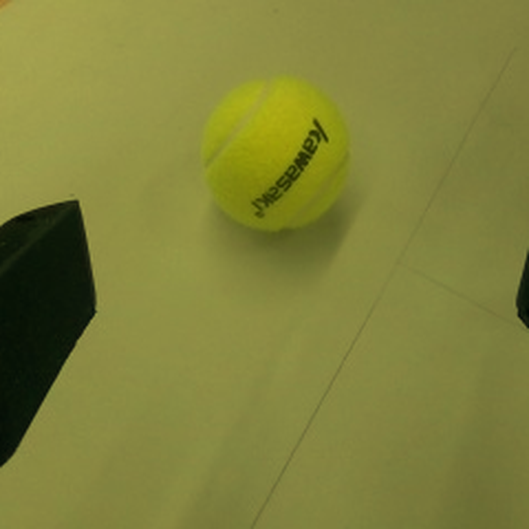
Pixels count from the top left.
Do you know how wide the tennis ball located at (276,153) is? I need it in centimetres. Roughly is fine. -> 6cm
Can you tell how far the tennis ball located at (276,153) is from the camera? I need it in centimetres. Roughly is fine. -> 18cm
